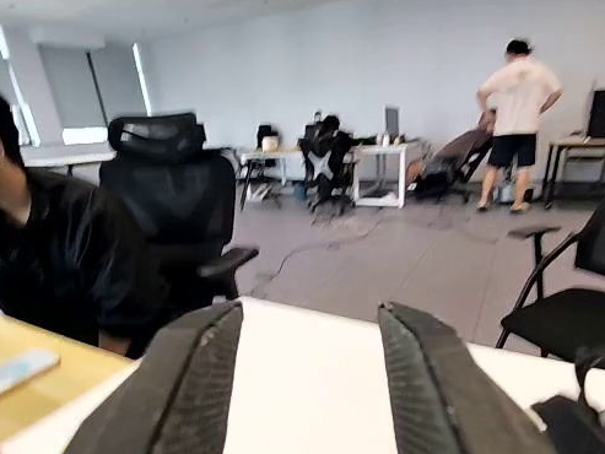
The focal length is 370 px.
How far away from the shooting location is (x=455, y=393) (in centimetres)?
5.7

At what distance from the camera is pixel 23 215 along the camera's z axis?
860 mm

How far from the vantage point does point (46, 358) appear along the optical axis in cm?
46.7

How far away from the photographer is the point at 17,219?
856 mm

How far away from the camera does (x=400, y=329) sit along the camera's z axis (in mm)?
77

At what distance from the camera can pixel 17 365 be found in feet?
1.509

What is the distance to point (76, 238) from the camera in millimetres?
835

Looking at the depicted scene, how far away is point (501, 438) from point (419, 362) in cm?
1.8

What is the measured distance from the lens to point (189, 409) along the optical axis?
0.060m

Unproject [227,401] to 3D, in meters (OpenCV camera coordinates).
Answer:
(-0.016, 0.038, 0.077)

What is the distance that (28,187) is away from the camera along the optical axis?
86.9cm

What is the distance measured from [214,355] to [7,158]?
1013 mm

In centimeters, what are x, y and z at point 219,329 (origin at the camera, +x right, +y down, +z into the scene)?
(-1.8, 2.2, 7.6)

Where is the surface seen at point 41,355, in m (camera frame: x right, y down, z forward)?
(-0.350, 0.171, 0.479)
